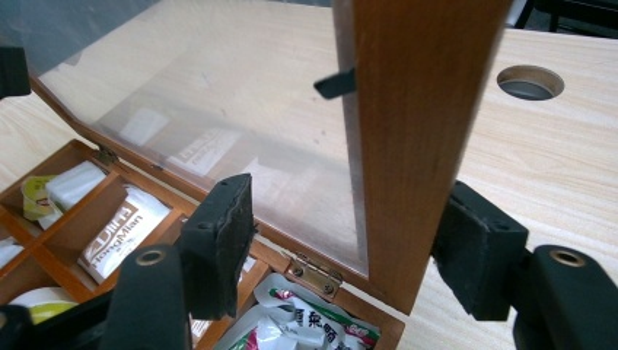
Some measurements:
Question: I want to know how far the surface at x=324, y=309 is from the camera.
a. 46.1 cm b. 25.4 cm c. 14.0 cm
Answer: c

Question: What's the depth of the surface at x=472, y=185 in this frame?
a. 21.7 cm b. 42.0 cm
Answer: a

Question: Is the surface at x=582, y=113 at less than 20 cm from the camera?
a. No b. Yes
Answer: a

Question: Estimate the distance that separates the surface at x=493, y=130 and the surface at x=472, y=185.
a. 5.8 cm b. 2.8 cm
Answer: a

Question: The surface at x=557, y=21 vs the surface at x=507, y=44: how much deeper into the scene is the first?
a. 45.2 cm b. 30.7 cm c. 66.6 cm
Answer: c

